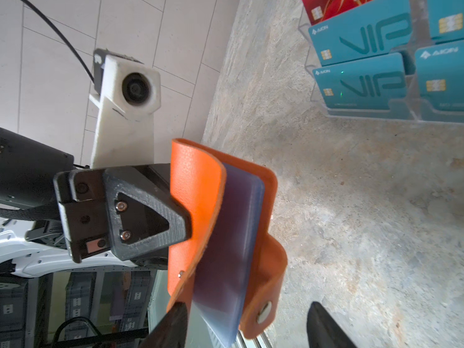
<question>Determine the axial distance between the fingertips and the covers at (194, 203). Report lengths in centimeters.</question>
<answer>approximately 4.1 cm</answer>
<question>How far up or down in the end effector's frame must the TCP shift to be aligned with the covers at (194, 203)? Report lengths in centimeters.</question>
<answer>3.0 cm up</answer>
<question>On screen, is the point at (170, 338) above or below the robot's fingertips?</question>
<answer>below</answer>
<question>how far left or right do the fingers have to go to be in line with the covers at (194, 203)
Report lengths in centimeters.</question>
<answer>2.6 cm to the left</answer>
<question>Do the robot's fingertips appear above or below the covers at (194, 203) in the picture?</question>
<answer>below</answer>
